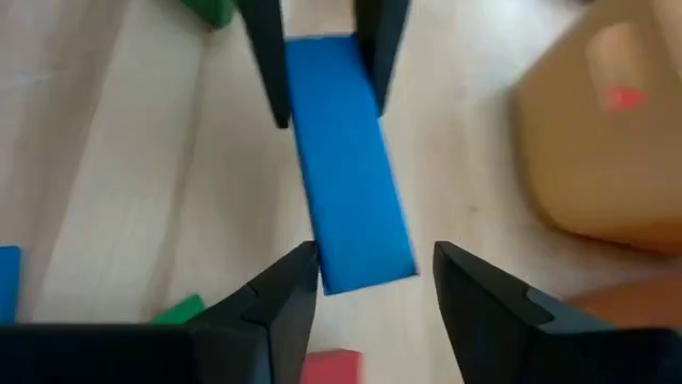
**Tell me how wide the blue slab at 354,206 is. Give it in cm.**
2.8

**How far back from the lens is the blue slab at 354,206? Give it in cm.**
10.9

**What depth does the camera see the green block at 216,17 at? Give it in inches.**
8.1

